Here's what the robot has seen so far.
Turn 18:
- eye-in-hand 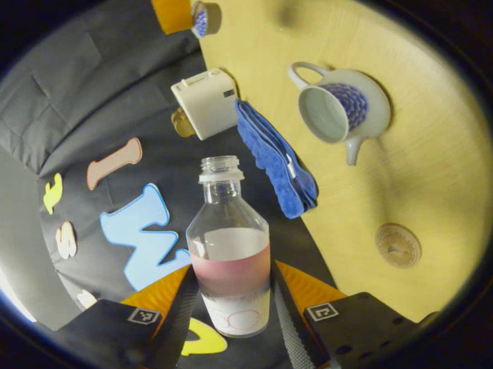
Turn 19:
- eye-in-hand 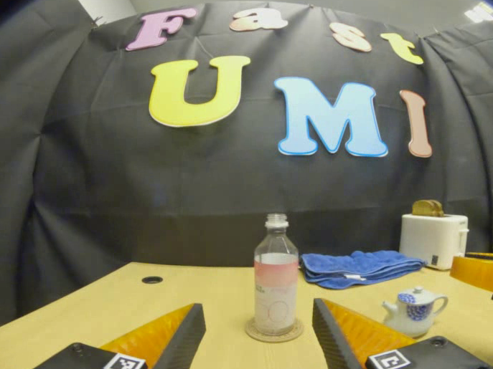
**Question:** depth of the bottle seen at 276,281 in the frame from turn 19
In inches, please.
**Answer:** 11.5 inches

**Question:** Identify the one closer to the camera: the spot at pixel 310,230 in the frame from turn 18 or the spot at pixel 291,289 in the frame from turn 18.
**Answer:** the spot at pixel 291,289 in the frame from turn 18

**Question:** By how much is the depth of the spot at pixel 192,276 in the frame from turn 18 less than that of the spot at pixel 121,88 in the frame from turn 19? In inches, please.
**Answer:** 24.2 inches

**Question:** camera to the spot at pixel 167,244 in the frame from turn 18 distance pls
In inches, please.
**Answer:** 19.0 inches

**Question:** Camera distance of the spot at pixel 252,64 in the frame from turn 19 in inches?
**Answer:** 28.3 inches

